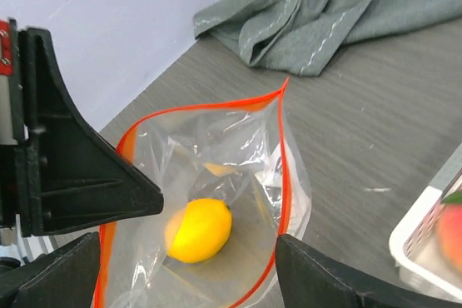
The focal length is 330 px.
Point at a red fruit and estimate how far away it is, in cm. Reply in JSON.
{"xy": [449, 221], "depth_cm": 25.8}
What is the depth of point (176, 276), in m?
0.408
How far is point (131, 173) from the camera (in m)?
0.195
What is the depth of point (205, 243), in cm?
36.5
